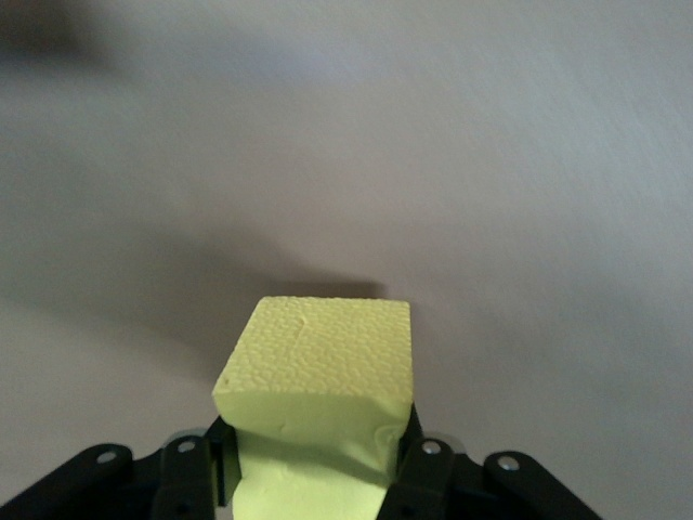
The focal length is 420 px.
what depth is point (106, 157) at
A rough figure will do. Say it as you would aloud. seventeen centimetres
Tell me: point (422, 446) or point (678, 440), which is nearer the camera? point (422, 446)
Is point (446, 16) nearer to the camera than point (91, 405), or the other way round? point (446, 16)
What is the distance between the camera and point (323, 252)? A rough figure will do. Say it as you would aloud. eighteen centimetres
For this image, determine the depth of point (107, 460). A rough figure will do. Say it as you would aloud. ten centimetres
